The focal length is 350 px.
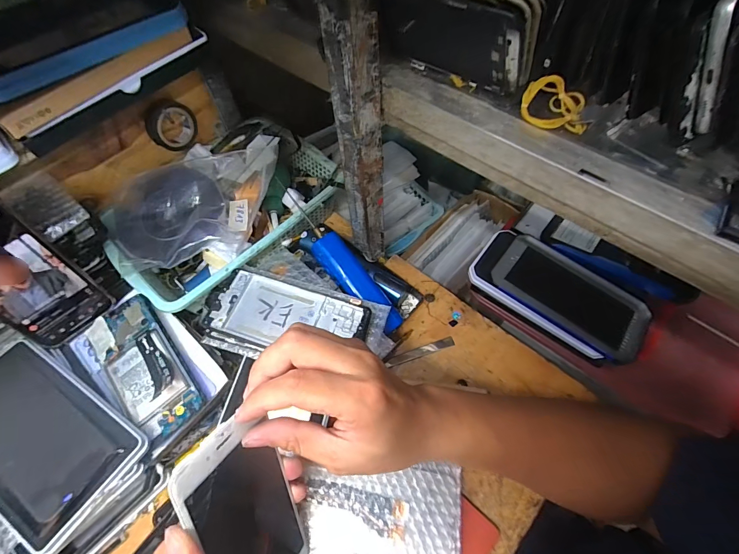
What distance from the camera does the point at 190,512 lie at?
0.19 m

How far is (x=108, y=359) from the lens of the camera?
1.213 ft

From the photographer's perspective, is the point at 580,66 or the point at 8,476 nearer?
the point at 580,66

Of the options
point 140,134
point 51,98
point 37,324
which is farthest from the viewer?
point 140,134

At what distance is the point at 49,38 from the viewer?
1.076 ft

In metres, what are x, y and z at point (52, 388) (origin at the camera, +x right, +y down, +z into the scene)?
(-0.308, 0.109, 0.344)

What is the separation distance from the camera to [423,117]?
281mm

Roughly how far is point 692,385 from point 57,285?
2.261 ft

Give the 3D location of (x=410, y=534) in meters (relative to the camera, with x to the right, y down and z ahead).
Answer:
(0.034, 0.217, 0.298)

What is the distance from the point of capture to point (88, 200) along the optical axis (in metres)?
0.43

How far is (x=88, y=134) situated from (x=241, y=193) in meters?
0.16

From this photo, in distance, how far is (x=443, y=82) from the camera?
27.8cm

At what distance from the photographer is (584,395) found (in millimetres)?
373

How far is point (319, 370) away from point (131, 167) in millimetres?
402

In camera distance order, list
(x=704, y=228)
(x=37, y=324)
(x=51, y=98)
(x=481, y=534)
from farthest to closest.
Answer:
1. (x=37, y=324)
2. (x=481, y=534)
3. (x=51, y=98)
4. (x=704, y=228)

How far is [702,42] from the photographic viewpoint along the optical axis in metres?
0.19

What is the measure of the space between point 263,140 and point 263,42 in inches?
5.12

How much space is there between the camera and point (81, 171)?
1.311 feet

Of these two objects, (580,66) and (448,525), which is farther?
(448,525)

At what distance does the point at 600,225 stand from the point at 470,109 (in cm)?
12.2

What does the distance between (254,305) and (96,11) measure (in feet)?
1.04

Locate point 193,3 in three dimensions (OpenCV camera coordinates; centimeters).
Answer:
(-18.9, -29.3, 37.9)

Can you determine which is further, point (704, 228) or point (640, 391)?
point (640, 391)
